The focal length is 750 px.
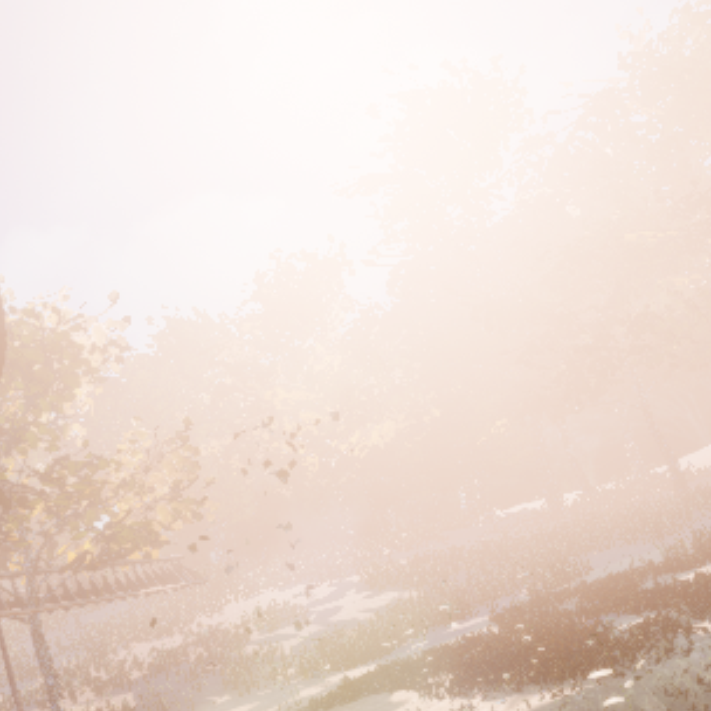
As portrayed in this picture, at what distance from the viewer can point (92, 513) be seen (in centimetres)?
3151

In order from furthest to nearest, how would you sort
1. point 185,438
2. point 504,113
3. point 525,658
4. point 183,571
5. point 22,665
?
1. point 504,113
2. point 22,665
3. point 183,571
4. point 185,438
5. point 525,658

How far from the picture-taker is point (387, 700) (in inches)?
846

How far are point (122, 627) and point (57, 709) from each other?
25.2 meters

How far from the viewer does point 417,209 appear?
70203 mm

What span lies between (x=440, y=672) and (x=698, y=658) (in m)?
8.88

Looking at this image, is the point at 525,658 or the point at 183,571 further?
the point at 183,571

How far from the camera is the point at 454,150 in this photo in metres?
65.6

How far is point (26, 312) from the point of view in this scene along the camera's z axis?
100 feet

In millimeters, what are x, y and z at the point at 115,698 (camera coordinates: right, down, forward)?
(-12585, 17942, 36334)

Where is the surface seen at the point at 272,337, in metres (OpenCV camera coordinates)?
(-7.33, -1.17, 64.96)

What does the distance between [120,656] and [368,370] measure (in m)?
29.5

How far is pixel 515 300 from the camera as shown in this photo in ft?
202

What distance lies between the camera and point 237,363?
6783cm

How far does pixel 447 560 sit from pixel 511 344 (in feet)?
66.3

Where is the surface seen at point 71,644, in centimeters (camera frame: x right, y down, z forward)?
(-2120, 2150, 5198)

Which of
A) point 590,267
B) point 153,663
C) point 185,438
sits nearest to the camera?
point 185,438

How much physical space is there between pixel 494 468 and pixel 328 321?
2028 centimetres

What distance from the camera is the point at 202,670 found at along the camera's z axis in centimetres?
3715

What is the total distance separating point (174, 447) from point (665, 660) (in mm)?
23604

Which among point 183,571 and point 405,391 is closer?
point 183,571

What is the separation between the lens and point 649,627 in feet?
61.9

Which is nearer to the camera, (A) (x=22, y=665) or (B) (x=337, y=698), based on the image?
(B) (x=337, y=698)
